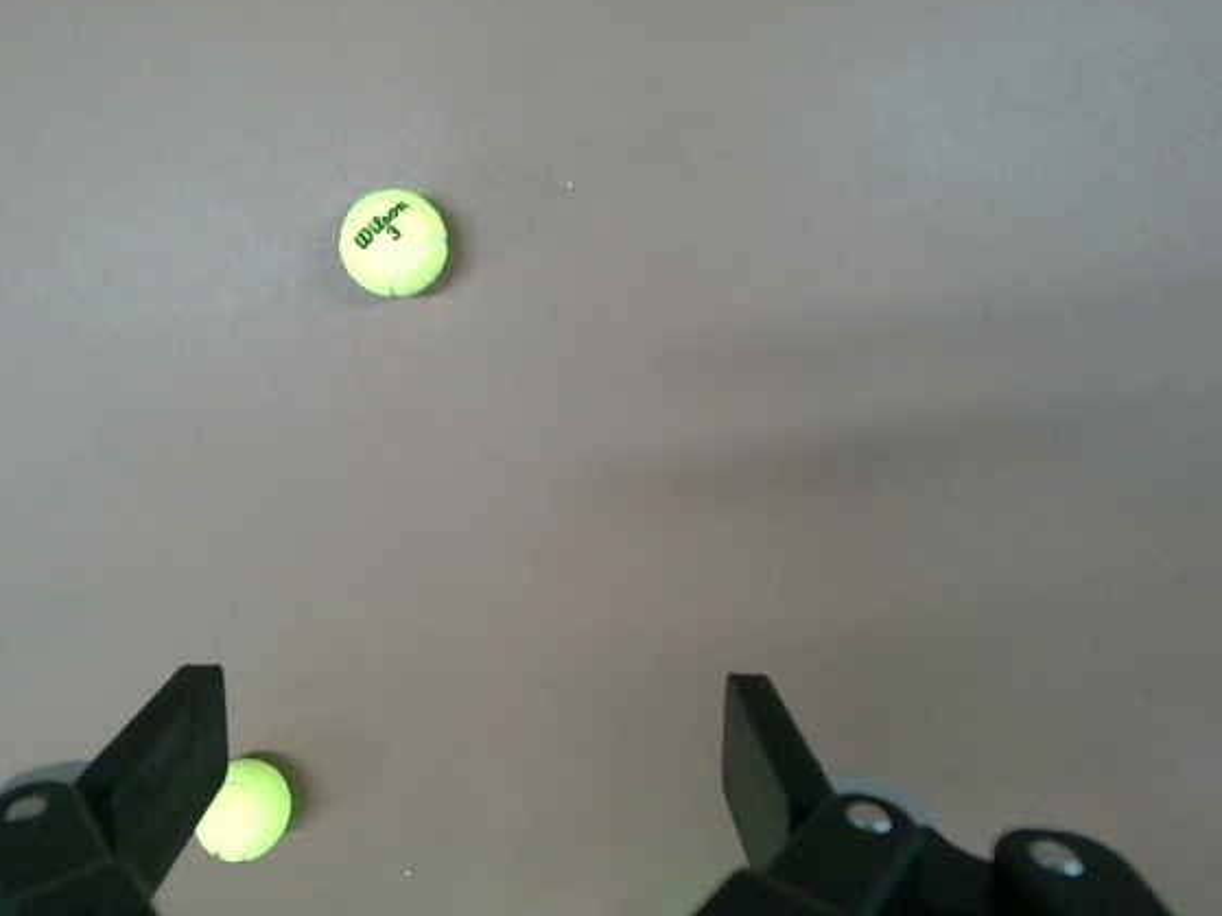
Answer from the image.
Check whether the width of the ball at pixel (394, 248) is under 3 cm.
No.
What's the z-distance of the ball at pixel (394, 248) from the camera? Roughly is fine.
Close to 21 in.
